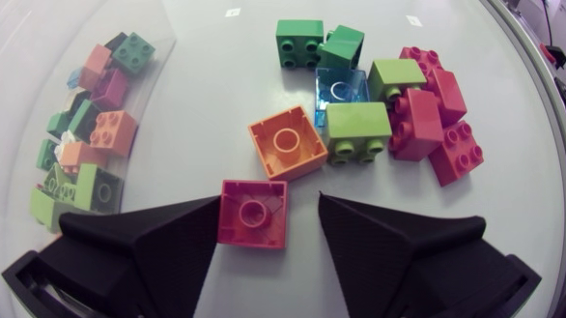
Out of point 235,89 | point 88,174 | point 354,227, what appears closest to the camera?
point 354,227

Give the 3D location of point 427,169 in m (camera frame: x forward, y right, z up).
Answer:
(0.118, 0.092, -0.008)

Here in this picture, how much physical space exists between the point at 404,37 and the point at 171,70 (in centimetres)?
21.8

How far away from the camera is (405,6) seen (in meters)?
0.18

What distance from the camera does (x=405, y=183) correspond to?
11.7cm

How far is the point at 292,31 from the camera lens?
0.409 feet

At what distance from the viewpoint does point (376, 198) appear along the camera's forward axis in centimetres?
11.6

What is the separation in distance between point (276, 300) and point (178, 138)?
0.12m

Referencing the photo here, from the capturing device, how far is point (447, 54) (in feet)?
0.49

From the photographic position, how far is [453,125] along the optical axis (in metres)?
0.11

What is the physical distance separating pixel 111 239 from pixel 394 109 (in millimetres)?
141

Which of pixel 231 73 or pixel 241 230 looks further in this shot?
pixel 231 73

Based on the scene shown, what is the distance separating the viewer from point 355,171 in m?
0.12

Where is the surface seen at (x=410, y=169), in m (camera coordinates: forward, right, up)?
(0.120, 0.079, -0.008)

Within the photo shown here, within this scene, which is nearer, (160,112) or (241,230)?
(241,230)

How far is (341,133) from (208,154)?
0.08 meters

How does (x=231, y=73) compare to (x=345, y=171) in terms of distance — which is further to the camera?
(x=231, y=73)

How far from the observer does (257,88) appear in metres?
0.15

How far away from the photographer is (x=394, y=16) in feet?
0.56

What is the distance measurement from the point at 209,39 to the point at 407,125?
182 mm

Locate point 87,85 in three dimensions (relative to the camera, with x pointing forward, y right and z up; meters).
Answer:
(0.084, -0.114, 0.040)

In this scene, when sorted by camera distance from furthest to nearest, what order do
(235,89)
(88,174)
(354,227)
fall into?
(235,89), (88,174), (354,227)

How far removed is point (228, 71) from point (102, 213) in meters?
0.14
